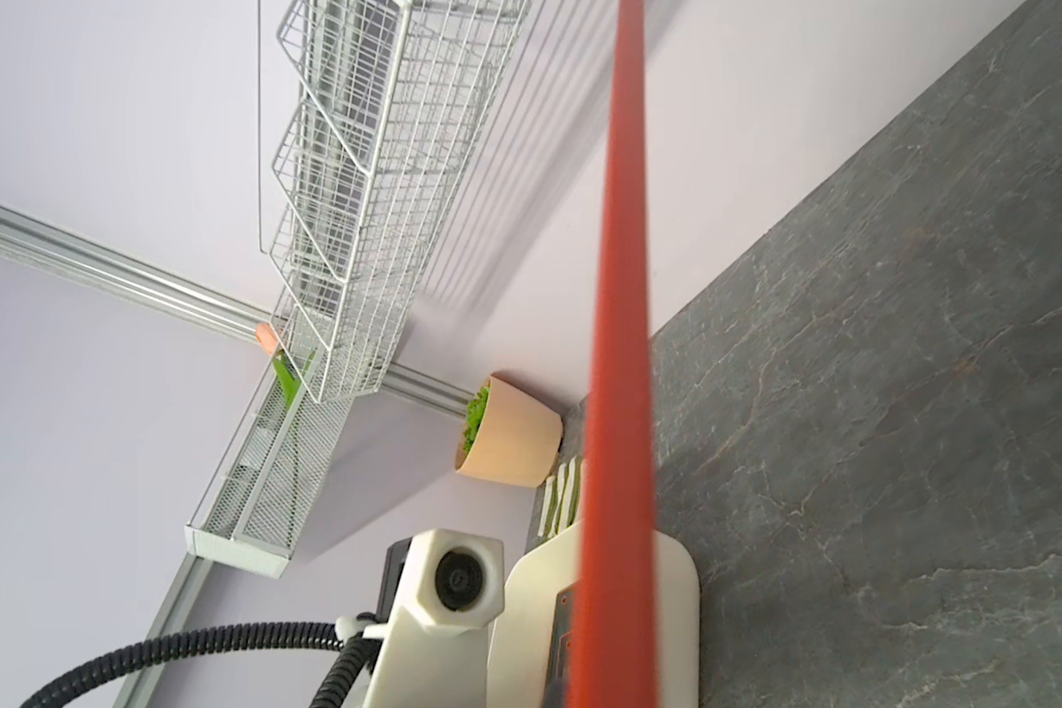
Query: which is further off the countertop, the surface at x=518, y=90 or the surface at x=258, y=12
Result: the surface at x=258, y=12
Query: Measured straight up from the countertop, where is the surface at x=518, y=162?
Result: 213 mm
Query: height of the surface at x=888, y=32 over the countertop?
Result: 47 mm
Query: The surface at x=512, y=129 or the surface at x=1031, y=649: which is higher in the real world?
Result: the surface at x=512, y=129
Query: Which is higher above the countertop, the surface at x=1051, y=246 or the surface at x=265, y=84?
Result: the surface at x=265, y=84
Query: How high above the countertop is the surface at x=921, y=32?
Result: 32 mm
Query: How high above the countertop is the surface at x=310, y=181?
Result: 374 mm
